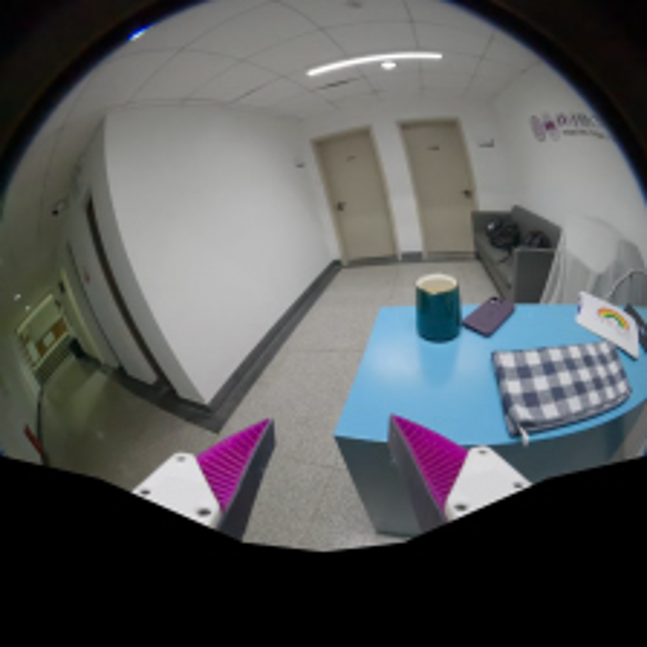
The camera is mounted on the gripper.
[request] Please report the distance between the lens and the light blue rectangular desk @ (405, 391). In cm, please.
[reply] 41.5
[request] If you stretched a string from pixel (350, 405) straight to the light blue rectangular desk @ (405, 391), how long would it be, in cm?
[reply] 9.9
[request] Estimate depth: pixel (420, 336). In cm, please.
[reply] 53.0
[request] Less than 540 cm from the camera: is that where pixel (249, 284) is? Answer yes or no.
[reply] yes
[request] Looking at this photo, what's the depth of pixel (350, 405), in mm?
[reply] 419
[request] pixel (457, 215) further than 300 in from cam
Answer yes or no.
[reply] no
